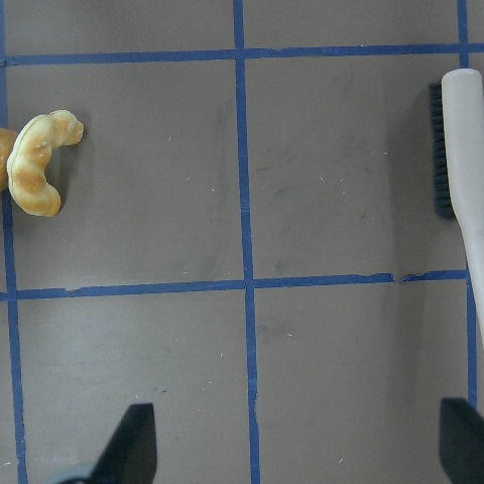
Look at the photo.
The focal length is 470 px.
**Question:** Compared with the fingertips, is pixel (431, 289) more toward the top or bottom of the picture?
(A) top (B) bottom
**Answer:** A

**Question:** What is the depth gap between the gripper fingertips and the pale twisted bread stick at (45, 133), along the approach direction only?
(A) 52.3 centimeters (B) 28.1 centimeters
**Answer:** B

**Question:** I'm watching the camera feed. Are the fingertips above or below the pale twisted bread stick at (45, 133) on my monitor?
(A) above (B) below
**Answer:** B

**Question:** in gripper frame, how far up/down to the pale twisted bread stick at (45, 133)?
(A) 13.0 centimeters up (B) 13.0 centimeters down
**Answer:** A

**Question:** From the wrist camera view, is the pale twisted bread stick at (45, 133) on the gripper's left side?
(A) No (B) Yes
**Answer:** B

